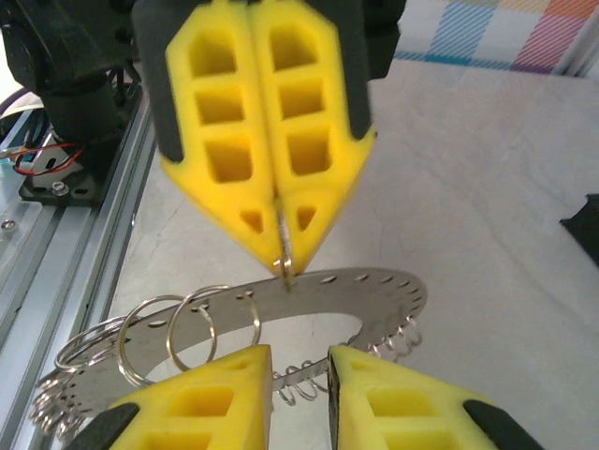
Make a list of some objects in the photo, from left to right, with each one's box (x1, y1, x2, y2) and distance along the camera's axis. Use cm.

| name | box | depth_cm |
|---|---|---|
| silver metal ring | [274, 208, 296, 291] | 8.8 |
| colorful checkered cloth | [395, 0, 599, 74] | 65.8 |
| black object | [561, 194, 599, 267] | 37.4 |

